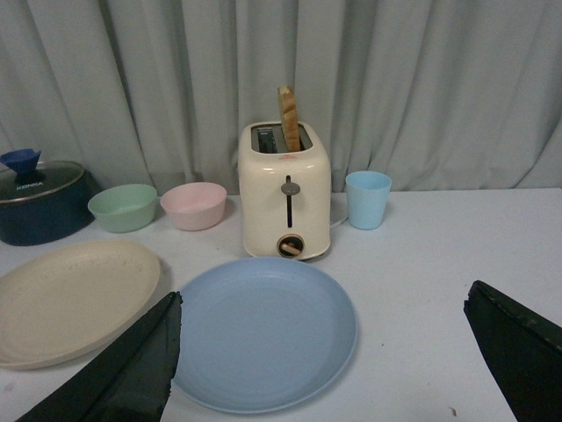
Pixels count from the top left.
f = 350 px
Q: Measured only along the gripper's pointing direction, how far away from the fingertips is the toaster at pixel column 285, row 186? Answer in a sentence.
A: The gripper's remaining advance to be level with the toaster at pixel column 285, row 186 is 33.1 centimetres.
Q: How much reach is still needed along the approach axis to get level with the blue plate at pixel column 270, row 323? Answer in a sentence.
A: Counting only the direction the gripper points, the blue plate at pixel column 270, row 323 is ahead of the jaw tips by 22.6 centimetres.
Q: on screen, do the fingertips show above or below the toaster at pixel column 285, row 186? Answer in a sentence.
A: In the image, the fingertips are below the toaster at pixel column 285, row 186.
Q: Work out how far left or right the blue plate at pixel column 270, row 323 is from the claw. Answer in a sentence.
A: With respect to the gripper tips, the lateral displacement of the blue plate at pixel column 270, row 323 is 2.3 centimetres left.
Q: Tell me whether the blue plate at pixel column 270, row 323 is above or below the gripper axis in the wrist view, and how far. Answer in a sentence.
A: In the gripper frame, the vertical correction needed to align with the blue plate at pixel column 270, row 323 is 25.6 centimetres down.
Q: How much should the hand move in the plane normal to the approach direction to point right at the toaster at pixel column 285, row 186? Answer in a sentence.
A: To line the gripper up with the toaster at pixel column 285, row 186 in its own frame, it should move 0.4 centimetres left and 12.3 centimetres down.
